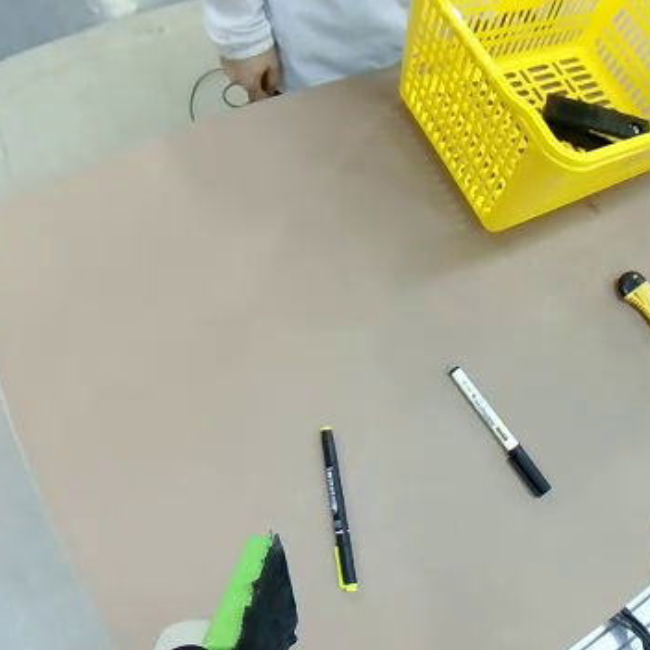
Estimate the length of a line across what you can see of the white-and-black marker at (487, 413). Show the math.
True size ~ 13.6 cm
Endpoints: (454, 367), (543, 492)
Size in pixels = sqrt((543 - 454)**2 + (492 - 367)**2) = 153 px
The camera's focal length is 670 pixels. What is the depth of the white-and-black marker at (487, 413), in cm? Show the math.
Distance from the camera = focal length * true size / size in pixels = 670 * 13.6 / 153 = 59.6 cm
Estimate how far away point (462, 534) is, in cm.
54.9
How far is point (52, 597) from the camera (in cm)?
114.2
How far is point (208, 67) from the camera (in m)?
1.66
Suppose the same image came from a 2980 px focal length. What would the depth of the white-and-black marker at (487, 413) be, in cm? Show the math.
Distance from the camera = focal length * true size / size in pixels = 2980 * 13.6 / 153 = 264.9 cm
